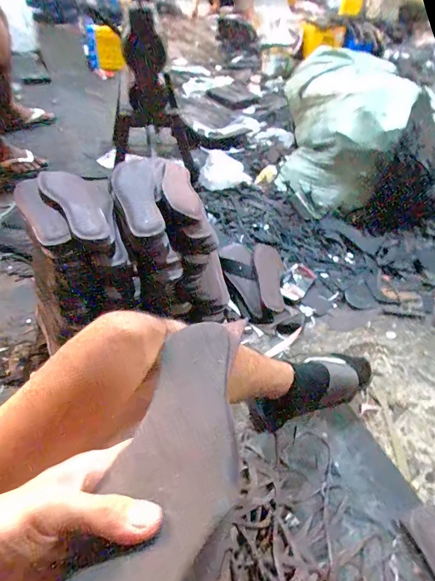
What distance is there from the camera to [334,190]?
110.8 centimetres

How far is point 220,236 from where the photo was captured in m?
1.032

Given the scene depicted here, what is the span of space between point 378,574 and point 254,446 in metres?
0.244

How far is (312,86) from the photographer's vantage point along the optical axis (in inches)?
46.95

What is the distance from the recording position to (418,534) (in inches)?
21.07

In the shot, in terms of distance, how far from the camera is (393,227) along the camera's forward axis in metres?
1.048

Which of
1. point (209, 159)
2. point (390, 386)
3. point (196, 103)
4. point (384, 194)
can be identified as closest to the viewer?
point (390, 386)

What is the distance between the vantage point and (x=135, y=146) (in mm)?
1347

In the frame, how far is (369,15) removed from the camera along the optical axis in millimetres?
2051

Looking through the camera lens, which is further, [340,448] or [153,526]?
[340,448]

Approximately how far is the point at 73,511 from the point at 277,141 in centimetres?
149.4

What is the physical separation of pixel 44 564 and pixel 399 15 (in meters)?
2.678

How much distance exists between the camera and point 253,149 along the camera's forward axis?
1.431 metres

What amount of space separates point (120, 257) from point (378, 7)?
2369 millimetres

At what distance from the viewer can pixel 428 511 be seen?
0.560 meters

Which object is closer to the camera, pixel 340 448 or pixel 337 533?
pixel 337 533

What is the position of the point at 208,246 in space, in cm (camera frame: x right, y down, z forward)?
(-1.8, -8.9, 70.0)

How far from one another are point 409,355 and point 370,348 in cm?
8.8

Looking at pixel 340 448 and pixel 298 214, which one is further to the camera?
pixel 298 214

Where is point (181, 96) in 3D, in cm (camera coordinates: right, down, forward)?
(-16.3, -86.6, 152.0)

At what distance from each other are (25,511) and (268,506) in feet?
1.489

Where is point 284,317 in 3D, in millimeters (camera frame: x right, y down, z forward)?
(159, 65, 809)

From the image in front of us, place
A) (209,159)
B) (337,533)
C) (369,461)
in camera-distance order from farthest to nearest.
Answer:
1. (209,159)
2. (369,461)
3. (337,533)
